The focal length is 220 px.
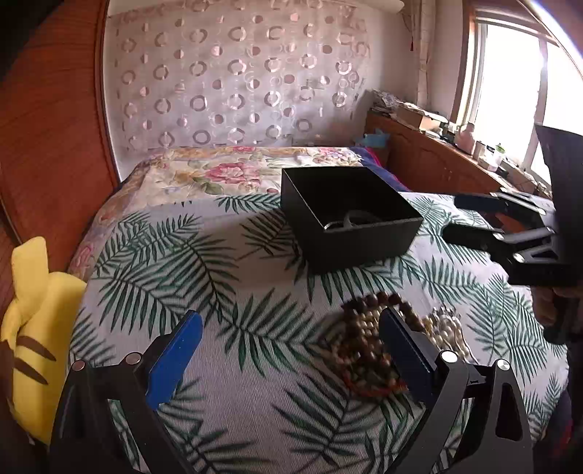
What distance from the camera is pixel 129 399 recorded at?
0.042 m

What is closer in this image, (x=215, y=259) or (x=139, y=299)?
(x=139, y=299)

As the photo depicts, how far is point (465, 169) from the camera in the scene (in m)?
1.037

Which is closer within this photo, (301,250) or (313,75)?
(301,250)

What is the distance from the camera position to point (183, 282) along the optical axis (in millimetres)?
199

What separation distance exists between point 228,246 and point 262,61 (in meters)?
1.921

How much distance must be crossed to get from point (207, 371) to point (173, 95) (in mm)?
2053

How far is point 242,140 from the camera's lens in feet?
6.018

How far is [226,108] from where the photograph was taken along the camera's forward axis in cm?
159.0

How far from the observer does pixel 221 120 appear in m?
1.655

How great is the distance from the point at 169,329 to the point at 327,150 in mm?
1396

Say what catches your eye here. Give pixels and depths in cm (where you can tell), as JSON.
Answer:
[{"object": "spotted curtain", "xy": [237, 80], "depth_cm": 144.4}, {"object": "window", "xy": [510, 84]}, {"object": "flowered blanket", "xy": [219, 171], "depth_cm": 101.7}, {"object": "bed", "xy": [175, 277], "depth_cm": 20.2}]

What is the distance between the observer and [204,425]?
110 millimetres

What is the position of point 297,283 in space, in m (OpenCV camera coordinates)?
(0.006, 0.034, 0.211)

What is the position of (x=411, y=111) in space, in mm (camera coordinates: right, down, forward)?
(963, -1092, 1353)

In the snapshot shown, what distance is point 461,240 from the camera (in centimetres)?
13.6

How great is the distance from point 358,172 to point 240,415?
12.15 inches

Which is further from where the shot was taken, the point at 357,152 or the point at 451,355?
the point at 357,152
